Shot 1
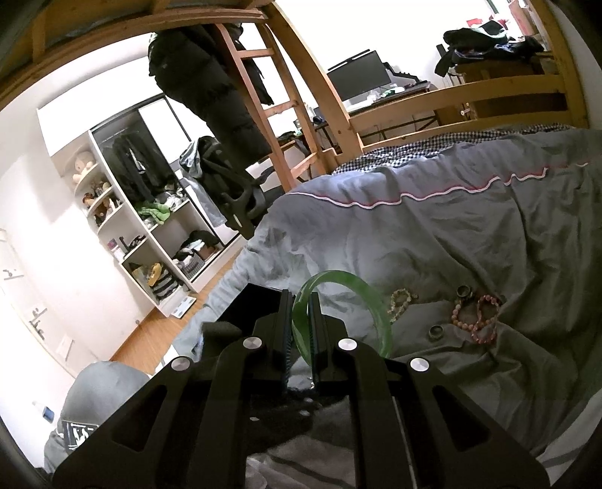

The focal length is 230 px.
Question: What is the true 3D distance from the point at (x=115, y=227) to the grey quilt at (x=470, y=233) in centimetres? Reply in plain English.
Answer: From the point at (x=115, y=227) to the grey quilt at (x=470, y=233) it is 259.3 cm.

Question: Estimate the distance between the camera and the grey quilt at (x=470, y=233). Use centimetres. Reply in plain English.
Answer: Looking through the camera, the grey quilt at (x=470, y=233) is about 29.3 cm away.

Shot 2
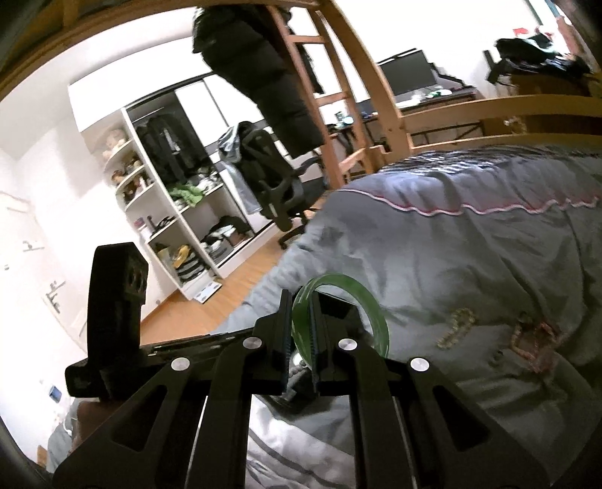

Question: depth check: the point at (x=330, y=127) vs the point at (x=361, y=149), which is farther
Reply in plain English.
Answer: Given the point at (x=330, y=127) and the point at (x=361, y=149), the farther one from the lens is the point at (x=330, y=127).

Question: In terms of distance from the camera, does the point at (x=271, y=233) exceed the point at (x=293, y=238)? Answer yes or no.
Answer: Yes.

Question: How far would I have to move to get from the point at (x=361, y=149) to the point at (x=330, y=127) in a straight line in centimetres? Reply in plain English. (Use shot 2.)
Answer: The vector from the point at (x=361, y=149) to the point at (x=330, y=127) has a length of 107.3 cm.

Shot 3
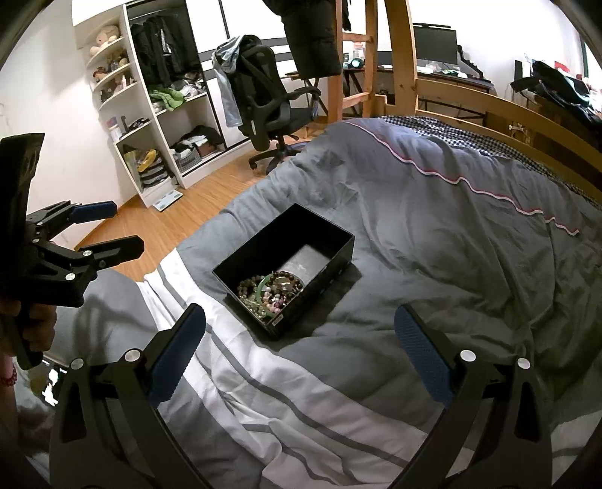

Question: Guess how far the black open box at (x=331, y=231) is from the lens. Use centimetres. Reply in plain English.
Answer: The black open box at (x=331, y=231) lies at roughly 34.3 cm from the camera.

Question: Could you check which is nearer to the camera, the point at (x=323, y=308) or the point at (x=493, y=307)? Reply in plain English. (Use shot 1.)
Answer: Depth-wise, of the point at (x=323, y=308) and the point at (x=493, y=307), the nearer is the point at (x=493, y=307).

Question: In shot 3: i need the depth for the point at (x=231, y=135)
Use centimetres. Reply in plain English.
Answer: The camera is separated from the point at (x=231, y=135) by 204.9 cm.

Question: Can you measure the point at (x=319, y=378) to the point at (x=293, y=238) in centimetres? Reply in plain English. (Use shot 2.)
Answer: The segment joining the point at (x=319, y=378) and the point at (x=293, y=238) has a length of 196.2 cm.

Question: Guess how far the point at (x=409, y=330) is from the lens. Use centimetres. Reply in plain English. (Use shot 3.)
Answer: The camera is separated from the point at (x=409, y=330) by 9.0 cm.

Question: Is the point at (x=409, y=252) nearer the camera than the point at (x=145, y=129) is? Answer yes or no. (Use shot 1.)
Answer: Yes.

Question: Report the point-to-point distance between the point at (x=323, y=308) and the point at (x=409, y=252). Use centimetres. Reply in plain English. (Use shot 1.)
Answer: Between the point at (x=323, y=308) and the point at (x=409, y=252), the distance is 17.1 cm.

